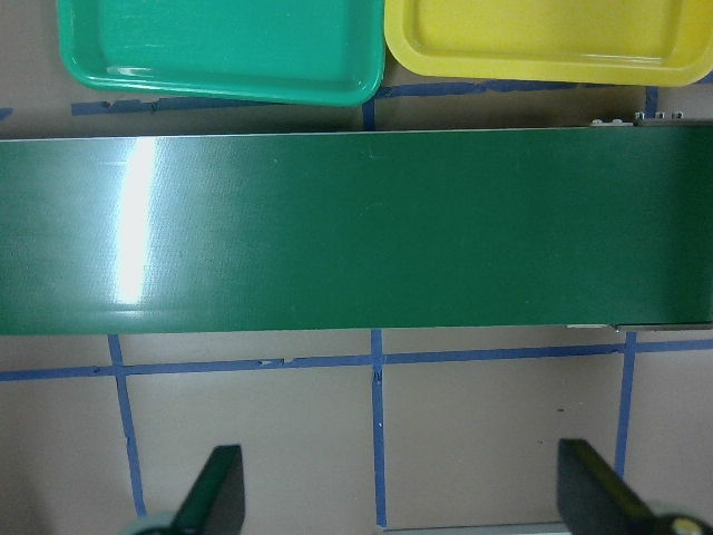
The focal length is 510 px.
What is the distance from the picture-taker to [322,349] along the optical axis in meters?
0.49

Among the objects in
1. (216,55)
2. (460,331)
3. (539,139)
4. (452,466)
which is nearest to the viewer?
(539,139)

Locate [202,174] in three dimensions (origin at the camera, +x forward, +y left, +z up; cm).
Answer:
(38.2, 11.9, 6.7)

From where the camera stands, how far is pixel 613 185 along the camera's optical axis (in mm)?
383

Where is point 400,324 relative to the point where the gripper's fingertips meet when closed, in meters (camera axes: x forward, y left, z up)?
(0.246, -0.019, 0.012)

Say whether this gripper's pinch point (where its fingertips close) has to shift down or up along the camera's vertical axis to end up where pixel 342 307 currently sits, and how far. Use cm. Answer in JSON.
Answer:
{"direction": "up", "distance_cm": 2.6}

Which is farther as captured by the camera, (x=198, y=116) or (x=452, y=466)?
(x=452, y=466)

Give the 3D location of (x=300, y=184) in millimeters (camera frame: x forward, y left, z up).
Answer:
(383, 47, 59)

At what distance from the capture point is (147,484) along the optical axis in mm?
526

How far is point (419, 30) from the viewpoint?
0.42 metres

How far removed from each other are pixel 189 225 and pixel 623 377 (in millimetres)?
421

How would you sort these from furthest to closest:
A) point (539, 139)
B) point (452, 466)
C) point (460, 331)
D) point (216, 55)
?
point (452, 466)
point (460, 331)
point (216, 55)
point (539, 139)

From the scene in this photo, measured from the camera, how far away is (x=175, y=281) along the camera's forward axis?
40.0 centimetres

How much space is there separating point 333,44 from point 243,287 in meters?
0.21

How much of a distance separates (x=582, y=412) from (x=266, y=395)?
0.31 meters

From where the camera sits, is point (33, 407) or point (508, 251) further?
point (33, 407)

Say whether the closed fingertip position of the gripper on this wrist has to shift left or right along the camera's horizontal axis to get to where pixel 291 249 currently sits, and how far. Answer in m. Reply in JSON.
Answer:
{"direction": "left", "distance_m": 0.066}

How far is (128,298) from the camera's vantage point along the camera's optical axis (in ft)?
1.32

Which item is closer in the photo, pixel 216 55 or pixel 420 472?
pixel 216 55

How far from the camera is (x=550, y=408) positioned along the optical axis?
505 mm

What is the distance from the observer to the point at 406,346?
1.602 feet

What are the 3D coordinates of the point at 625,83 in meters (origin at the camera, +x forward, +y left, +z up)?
(0.403, -0.206, 0.142)

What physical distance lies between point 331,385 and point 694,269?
32.5 cm

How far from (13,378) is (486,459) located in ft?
1.55

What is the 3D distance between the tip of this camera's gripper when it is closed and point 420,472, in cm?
39.5

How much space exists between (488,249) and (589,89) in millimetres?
171

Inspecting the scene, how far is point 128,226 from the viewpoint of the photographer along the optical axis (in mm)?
391
